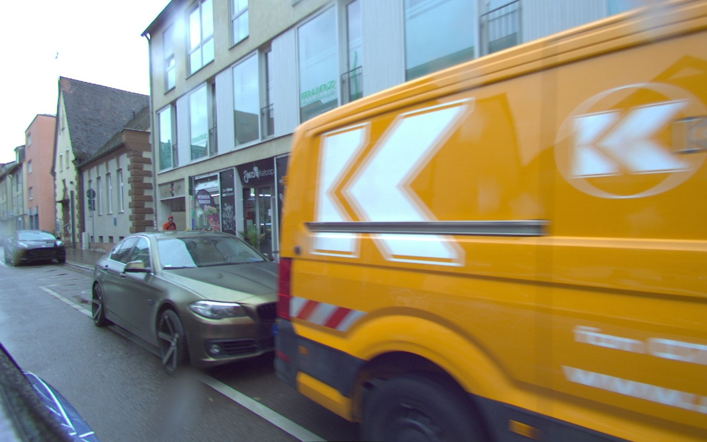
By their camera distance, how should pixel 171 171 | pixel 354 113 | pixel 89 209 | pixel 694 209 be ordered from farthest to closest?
pixel 89 209
pixel 171 171
pixel 354 113
pixel 694 209

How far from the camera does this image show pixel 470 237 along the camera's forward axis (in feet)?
5.21

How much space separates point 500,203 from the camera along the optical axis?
1.56 m

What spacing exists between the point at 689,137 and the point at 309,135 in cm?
196

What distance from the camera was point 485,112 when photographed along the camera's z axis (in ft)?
5.49

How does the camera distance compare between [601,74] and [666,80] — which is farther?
[601,74]

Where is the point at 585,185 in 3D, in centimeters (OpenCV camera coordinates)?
(91, -13, 141)

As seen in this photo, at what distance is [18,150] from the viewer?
4648 centimetres

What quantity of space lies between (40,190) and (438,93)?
4364 cm

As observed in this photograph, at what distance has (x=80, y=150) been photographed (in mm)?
25567

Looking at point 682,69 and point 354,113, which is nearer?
point 682,69

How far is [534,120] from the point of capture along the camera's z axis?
159 cm

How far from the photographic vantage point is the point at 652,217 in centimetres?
127

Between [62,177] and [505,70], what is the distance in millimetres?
35202

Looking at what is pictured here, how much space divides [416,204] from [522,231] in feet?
1.55

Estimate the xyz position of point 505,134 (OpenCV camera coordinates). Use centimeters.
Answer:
(68, -36, 159)

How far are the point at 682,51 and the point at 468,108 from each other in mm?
779

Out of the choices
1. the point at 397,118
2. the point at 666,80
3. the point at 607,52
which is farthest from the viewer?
the point at 397,118

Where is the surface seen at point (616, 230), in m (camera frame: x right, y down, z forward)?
(0.97, 0.04, 1.32)

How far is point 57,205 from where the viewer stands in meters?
29.7

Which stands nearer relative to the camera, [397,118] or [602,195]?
[602,195]

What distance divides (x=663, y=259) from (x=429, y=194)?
0.86 m

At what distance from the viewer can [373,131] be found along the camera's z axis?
2.00m
